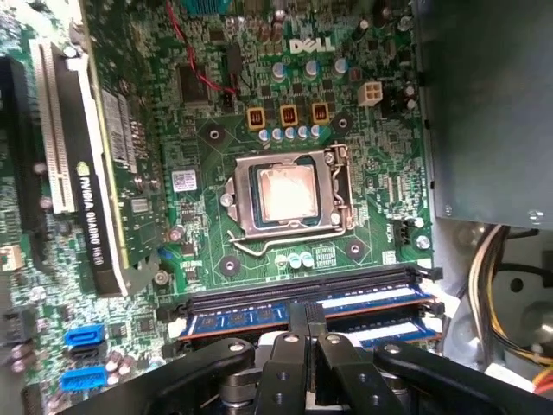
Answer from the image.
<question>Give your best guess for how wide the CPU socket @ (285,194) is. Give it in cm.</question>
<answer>About 4.7 cm, judging by the image.</answer>
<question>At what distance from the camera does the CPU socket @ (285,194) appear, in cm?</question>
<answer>Around 19.4 cm.</answer>
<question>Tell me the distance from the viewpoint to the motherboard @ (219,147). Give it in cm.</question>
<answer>About 19.3 cm from the camera.</answer>
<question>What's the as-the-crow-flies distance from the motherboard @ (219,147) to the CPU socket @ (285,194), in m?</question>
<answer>Somewhere around 0.046 m.</answer>
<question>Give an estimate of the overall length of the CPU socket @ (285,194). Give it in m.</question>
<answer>It's 0.076 m long.</answer>
